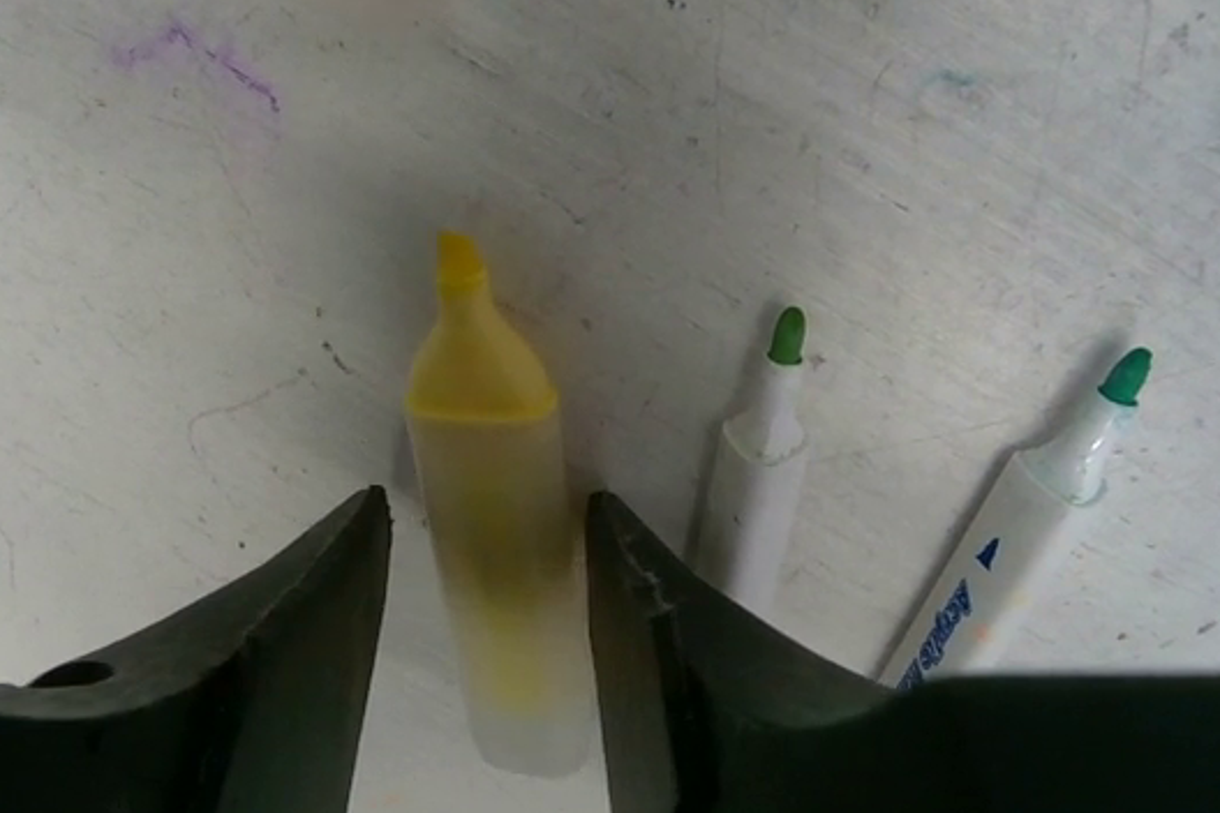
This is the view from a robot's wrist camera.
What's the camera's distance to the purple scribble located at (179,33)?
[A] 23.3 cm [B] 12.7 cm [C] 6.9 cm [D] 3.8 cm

[B]

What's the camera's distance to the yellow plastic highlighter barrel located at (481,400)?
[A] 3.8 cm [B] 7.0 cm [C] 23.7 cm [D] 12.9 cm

[D]

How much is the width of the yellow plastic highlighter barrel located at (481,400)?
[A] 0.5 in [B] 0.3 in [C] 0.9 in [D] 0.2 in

[C]

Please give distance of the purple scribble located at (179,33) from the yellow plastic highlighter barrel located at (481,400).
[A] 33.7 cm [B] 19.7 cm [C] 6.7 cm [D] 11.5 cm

[C]

